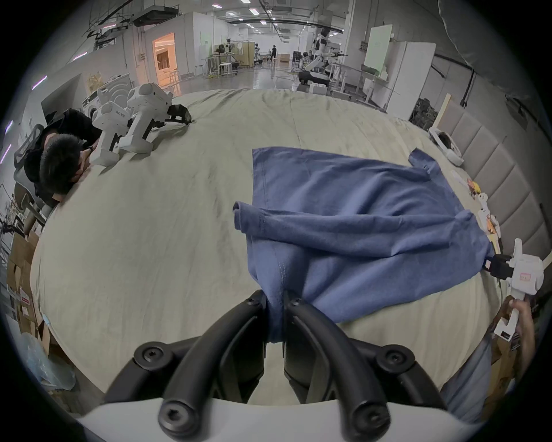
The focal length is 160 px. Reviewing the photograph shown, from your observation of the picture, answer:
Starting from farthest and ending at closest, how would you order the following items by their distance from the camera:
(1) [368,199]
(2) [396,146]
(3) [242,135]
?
(2) [396,146], (3) [242,135], (1) [368,199]

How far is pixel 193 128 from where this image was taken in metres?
0.368

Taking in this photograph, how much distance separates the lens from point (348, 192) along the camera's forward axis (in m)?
0.234

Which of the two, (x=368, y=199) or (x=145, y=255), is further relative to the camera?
(x=368, y=199)

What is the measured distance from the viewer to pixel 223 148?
308 millimetres

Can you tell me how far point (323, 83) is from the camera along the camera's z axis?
8.468ft

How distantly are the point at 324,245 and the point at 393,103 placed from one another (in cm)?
363.3

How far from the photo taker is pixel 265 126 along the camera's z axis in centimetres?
37.2

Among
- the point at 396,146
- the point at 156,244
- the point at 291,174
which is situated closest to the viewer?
the point at 156,244

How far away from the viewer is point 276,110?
447 mm

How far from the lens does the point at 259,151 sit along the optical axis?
0.941ft

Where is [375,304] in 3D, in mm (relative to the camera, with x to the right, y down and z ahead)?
(109, 90, 143)

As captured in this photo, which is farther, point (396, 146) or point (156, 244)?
point (396, 146)

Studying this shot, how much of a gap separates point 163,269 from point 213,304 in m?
0.080

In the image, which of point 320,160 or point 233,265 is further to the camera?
point 320,160

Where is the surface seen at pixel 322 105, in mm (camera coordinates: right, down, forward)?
(192, -477, 541)

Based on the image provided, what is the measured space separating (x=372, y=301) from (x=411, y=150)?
600 mm

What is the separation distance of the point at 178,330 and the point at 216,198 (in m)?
0.185

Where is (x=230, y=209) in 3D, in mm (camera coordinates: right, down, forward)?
(-64, -17, 223)

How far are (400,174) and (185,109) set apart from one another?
58.1 cm

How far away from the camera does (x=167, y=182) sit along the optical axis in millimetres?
250

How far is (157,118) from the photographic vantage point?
319mm

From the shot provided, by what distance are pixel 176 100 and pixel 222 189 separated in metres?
0.797
